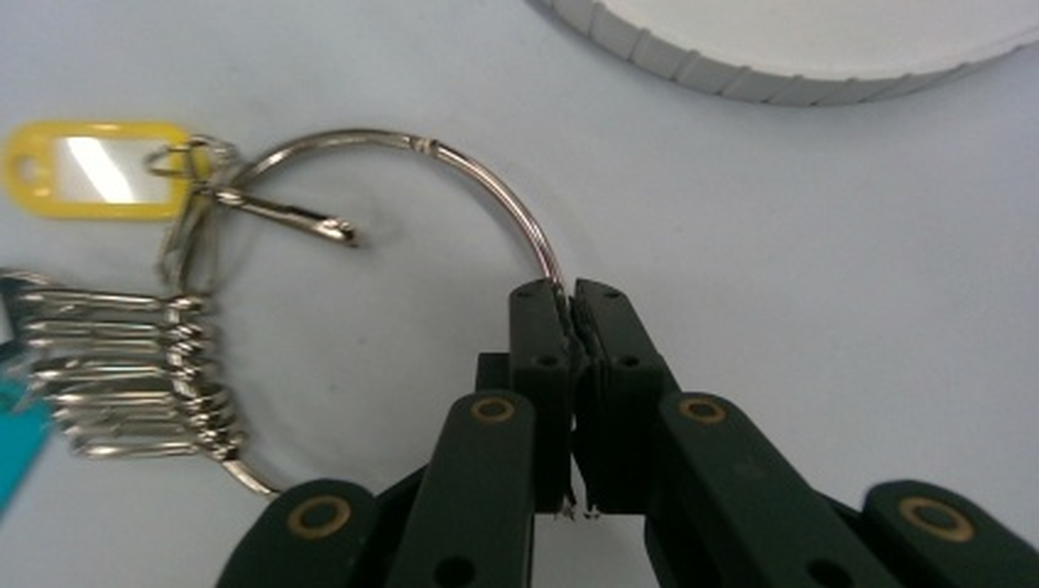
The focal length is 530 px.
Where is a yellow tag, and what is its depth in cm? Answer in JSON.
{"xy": [77, 177], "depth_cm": 12.0}
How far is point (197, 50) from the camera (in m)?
0.12
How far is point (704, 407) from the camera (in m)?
0.07
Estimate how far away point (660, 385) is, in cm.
7.6
